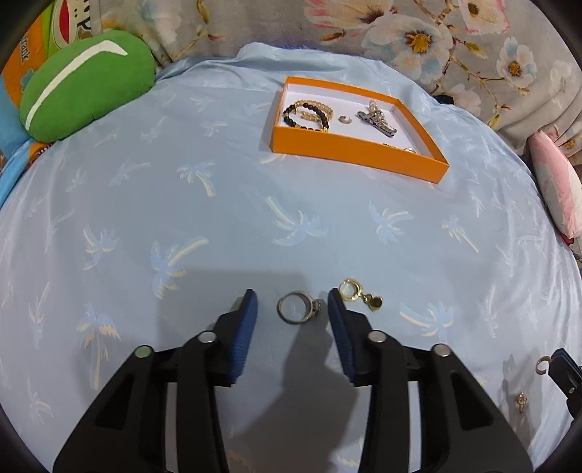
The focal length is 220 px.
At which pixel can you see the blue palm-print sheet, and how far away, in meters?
(218,204), 0.167 meters

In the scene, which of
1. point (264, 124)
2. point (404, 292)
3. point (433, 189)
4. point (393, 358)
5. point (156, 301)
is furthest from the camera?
point (264, 124)

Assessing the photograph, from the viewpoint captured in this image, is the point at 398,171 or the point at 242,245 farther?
the point at 398,171

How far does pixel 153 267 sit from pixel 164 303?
0.091 ft

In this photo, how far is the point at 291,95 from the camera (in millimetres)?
318

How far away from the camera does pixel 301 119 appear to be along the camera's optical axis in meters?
0.27

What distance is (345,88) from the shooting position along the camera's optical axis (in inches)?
12.44

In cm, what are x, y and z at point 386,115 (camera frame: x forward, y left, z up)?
(32.5, -16.8, 21.2)

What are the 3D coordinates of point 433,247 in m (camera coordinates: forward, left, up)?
(0.167, -0.125, -0.010)

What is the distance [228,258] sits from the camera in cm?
14.1

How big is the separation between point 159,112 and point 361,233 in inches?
12.62

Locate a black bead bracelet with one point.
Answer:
[306,116]

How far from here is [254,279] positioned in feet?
0.44

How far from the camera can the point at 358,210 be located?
0.18 metres

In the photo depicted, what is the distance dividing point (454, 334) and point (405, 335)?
48 mm

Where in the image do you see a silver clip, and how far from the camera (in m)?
(378, 118), 0.295 m

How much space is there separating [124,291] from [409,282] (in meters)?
0.20

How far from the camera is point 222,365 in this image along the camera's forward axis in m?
0.07

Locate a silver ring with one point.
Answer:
(298, 308)

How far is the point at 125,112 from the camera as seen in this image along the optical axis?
0.858 ft

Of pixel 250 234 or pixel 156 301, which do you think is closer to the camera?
pixel 156 301
